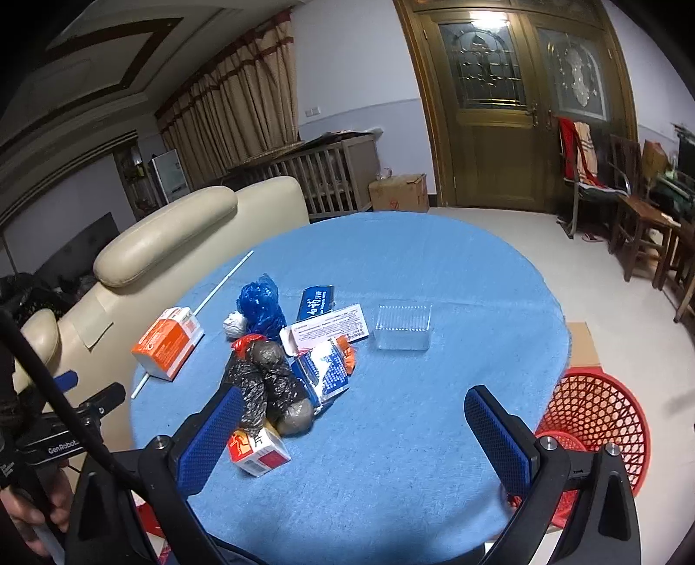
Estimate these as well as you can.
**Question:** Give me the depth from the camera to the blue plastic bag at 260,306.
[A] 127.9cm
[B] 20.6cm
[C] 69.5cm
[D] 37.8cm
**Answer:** D

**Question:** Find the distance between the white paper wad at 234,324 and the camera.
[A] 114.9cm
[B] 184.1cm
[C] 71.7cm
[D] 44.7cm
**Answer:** D

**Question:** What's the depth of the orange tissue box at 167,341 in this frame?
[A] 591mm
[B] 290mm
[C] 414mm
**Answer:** C

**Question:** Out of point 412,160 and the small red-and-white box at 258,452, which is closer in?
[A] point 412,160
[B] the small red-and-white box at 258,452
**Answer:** B

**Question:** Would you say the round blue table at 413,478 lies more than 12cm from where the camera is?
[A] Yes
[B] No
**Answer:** A

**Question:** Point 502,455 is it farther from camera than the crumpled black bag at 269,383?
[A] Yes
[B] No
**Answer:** B

